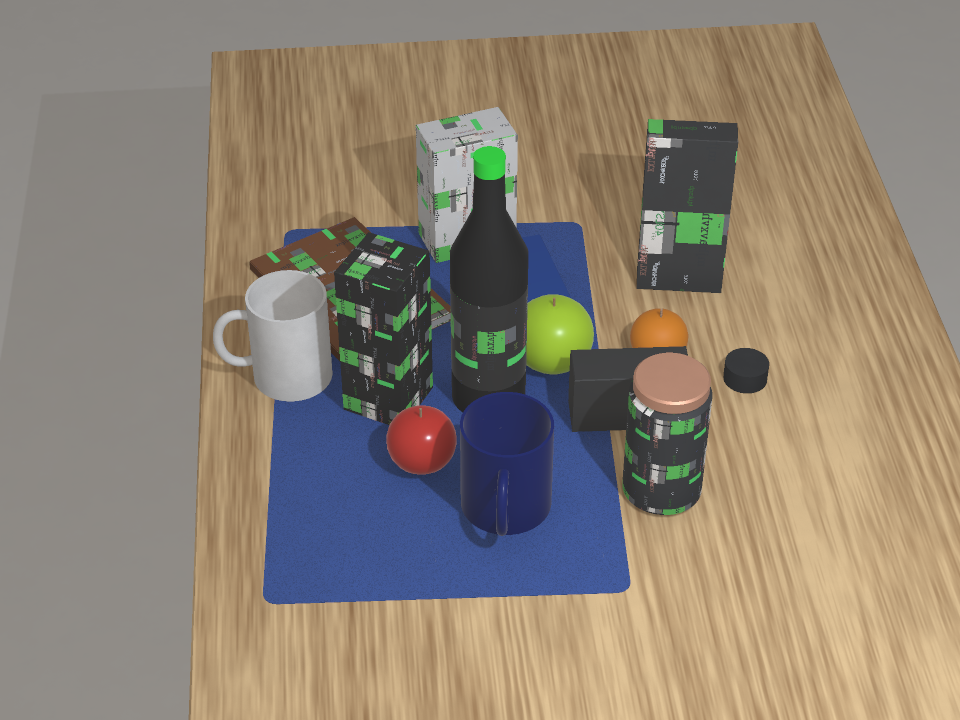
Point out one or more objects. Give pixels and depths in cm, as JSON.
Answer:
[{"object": "mug", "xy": [506, 480], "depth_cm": 166.7}, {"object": "bottle", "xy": [488, 291], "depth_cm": 174.2}]

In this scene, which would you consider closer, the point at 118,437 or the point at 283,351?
the point at 283,351

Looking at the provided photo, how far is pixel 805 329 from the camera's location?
1.96 m

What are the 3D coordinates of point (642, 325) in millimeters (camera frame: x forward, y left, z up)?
(1889, -168, 36)

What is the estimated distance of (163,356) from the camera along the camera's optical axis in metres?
2.84

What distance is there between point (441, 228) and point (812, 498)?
20.39 inches

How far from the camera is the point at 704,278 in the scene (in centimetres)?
199.1

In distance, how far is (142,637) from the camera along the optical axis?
242.3 cm

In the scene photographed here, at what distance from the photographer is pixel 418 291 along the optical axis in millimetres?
1774

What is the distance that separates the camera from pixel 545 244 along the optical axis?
206.8 cm

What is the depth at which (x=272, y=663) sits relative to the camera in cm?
162.4

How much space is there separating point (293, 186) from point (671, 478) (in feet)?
2.20

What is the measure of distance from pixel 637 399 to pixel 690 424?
0.176 feet

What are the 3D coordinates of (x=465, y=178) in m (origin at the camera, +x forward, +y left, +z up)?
(1.980, 0.016, 0.197)

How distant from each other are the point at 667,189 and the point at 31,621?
3.582 feet

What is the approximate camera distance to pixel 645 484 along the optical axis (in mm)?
1730

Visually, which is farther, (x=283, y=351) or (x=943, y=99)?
(x=943, y=99)

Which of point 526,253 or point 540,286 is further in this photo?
point 540,286
